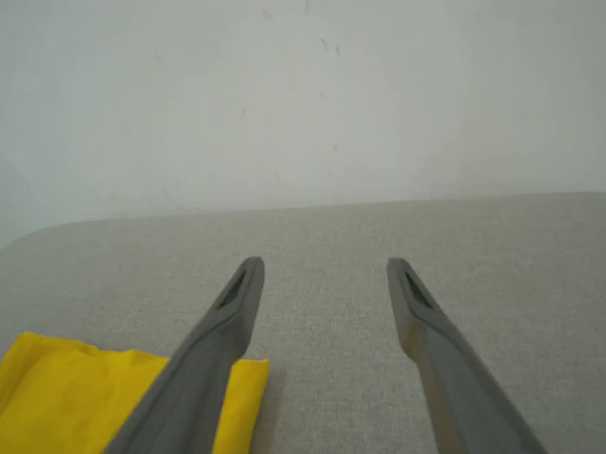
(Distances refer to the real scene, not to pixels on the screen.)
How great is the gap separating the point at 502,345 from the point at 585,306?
0.289ft

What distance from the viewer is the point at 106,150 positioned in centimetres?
68.3

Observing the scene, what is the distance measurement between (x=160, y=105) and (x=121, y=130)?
12.0 centimetres

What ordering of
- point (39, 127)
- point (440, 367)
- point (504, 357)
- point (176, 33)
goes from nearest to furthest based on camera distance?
point (440, 367)
point (504, 357)
point (176, 33)
point (39, 127)

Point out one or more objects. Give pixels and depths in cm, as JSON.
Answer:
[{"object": "garment", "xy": [71, 397], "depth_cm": 23.2}]

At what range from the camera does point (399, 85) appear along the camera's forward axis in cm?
46.8

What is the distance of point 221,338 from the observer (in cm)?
7.7

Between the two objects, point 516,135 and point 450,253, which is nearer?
point 450,253

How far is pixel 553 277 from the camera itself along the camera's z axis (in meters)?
0.268

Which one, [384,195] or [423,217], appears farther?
[384,195]

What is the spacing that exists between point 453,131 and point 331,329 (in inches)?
15.81

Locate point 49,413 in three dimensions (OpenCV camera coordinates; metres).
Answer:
(-0.180, 0.133, 0.225)

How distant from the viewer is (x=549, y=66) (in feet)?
1.316

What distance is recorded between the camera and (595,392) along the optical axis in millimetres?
183

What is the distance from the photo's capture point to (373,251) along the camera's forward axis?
0.348m

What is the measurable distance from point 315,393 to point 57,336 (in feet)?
0.890

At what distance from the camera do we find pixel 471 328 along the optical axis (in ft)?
0.788

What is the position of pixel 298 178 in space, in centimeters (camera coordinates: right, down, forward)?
(-0.9, -9.6, 61.6)
